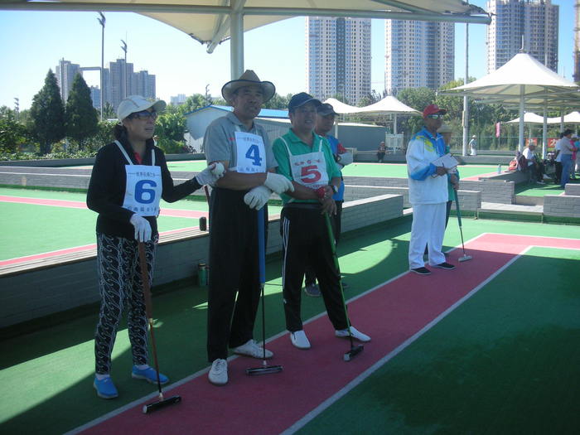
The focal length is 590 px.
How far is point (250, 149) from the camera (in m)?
3.35
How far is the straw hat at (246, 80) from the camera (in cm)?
330.3
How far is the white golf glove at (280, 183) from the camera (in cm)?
333.2
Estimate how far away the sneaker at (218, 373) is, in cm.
344.8
